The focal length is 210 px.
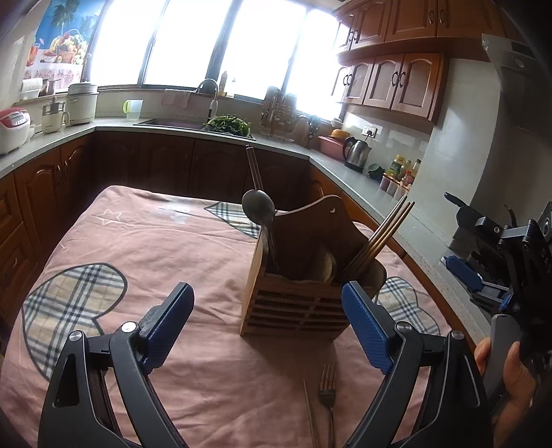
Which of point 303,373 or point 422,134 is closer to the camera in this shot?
point 303,373

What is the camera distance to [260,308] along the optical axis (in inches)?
8.63

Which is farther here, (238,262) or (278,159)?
(278,159)

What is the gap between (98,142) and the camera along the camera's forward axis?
0.957 metres

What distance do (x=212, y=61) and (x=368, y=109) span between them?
1.353 meters

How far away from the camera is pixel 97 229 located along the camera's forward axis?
12.32 inches

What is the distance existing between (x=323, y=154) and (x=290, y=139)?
0.289 meters

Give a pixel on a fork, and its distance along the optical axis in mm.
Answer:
(328,383), 205 mm

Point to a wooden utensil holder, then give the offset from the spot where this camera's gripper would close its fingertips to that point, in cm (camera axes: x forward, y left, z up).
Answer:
(293, 303), offset (8.5, -3.0, -4.8)

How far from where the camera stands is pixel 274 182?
1331 mm

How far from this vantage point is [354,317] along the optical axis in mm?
95

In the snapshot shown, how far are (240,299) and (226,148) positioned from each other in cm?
105.6

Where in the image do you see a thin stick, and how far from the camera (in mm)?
[309,407], 174 mm

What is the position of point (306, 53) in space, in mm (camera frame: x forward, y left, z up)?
(1490, -381, 1631)

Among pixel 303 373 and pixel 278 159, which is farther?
pixel 278 159

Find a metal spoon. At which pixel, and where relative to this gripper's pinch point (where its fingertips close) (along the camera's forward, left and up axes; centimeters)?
[259, 207], offset (6.5, 0.6, 5.2)

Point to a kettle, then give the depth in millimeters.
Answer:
(357, 157), 1340 millimeters

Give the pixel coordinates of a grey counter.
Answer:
[362, 183]

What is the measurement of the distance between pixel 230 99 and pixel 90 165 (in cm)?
115.5

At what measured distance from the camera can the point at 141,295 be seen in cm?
24.4

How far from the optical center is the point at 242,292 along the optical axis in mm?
309

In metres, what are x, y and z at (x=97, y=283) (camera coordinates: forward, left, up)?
(0.227, 0.240, -0.083)

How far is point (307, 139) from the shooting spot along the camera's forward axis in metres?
1.581
